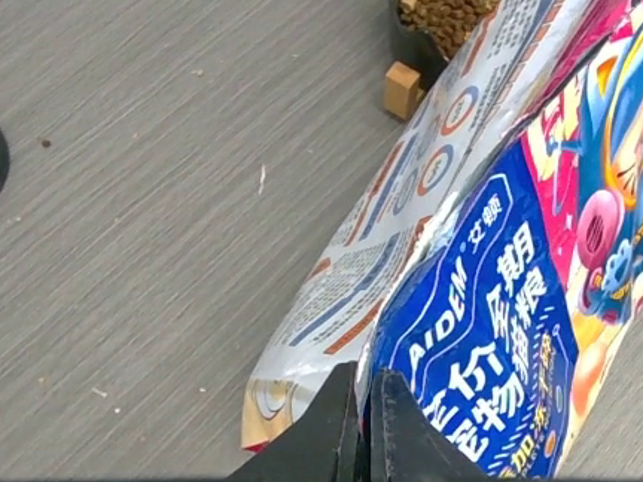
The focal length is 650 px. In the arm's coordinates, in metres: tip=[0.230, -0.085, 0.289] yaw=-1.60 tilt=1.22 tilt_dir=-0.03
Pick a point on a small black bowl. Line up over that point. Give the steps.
Small black bowl: pixel (414, 49)
Where the gripper would land: (366, 477)
Gap right in the image ~ 0.033 m
Gap up in the image ~ 0.292 m
Image right, in the arm's axes = (cos(yaw), sin(yaw)) = (cos(-1.60), sin(-1.60)) = (-0.029, -1.000)
Image up, in the arm's axes = (-sin(yaw), cos(yaw)) = (1.000, -0.029)
Move = gap right * image right + gap up * image up = 0.033 * (-0.029, -1.000) + 0.292 * (1.000, -0.029) = (0.291, -0.041) m
New position = tip + move = (0.230, -0.085) + (0.291, -0.041) = (0.521, -0.126) m
Distance to move = sqrt(0.291**2 + (-0.041)**2) = 0.294 m
Lined up before the move (within 0.02 m)? 0.294 >= 0.02, so no
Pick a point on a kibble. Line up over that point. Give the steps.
Kibble: pixel (450, 2)
Where the gripper would land: (366, 477)
Gap right in the image ~ 0.063 m
Gap up in the image ~ 0.344 m
Image right, in the arm's axes = (cos(yaw), sin(yaw)) = (cos(-1.60), sin(-1.60)) = (-0.029, -1.000)
Image up, in the arm's axes = (-sin(yaw), cos(yaw)) = (1.000, -0.029)
Move = gap right * image right + gap up * image up = 0.063 * (-0.029, -1.000) + 0.344 * (1.000, -0.029) = (0.342, -0.073) m
New position = tip + move = (0.230, -0.085) + (0.342, -0.073) = (0.572, -0.158) m
Distance to move = sqrt(0.342**2 + (-0.073)**2) = 0.350 m
Lined up before the move (within 0.02 m)? 0.350 >= 0.02, so no
